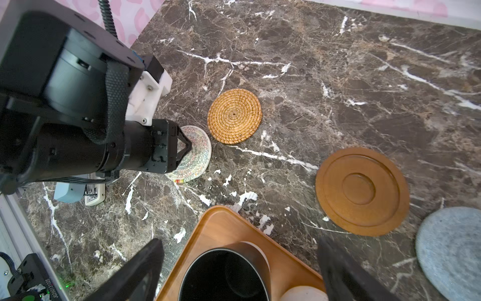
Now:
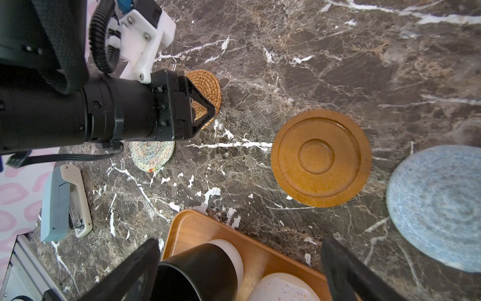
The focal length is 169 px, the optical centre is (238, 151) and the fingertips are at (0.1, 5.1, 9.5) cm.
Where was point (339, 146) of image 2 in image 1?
[380, 185]
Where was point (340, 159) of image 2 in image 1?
[381, 197]
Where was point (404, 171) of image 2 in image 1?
[436, 221]
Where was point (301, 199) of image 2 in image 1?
[340, 222]
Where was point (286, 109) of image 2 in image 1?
[334, 140]
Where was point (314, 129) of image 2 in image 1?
[360, 164]
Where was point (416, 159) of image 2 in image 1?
[447, 214]
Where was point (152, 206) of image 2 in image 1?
[179, 194]
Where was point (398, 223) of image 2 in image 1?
[425, 264]
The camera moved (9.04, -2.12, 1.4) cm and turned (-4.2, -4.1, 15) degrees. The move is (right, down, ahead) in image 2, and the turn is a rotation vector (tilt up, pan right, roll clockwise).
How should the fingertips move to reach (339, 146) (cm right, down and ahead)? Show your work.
Match in image 1: (380, 185)
Lens distortion: small
Without the rotation = (380, 185) rotated by (4.2, 4.1, -15) degrees = (404, 133)
Disparity in x = 404 - 339 = 65 px
Pixels from centre = 404 - 238 = 166 px
Depth = (focal length · move right - pixels from centre · move ahead) / disparity = (169 · 9.04 - 166 · 1.4) / 65 = (1527.76 - 232.4) / 65 = 1295.36 / 65 = 19.9 cm
Right of the camera = (x - centre x) · depth / focal length = (339 - 238) · 19.9 / 169 = 11.9 cm
Down from the camera = (y - centre y) · depth / focal length = (146 - 151) · 19.9 / 169 = -0.6 cm
Offset = (right, down, depth) - fingertips = (11.9, -0.6, 19.9) - (0.1, 5.1, 9.5) = (11.8, -5.7, 10.4) cm
If I closed now, would that point be between the fingertips? no
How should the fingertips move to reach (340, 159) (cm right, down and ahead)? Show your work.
Match in image 1: (381, 197)
Lens distortion: small
Without the rotation = (381, 197) rotated by (4.2, 4.1, -15) degrees = (408, 145)
Disparity in x = 408 - 340 = 68 px
Pixels from centre = 408 - 238 = 170 px
Depth = (focal length · move right - pixels from centre · move ahead) / disparity = (169 · 9.04 - 170 · 1.4) / 68 = (1527.76 - 238) / 68 = 1289.76 / 68 = 19.0 cm
Right of the camera = (x - centre x) · depth / focal length = (340 - 238) · 19.0 / 169 = 11.5 cm
Down from the camera = (y - centre y) · depth / focal length = (159 - 151) · 19.0 / 169 = 0.9 cm
Offset = (right, down, depth) - fingertips = (11.5, 0.9, 19.0) - (0.1, 5.1, 9.5) = (11.4, -4.2, 9.5) cm
If I closed now, would that point be between the fingertips? no
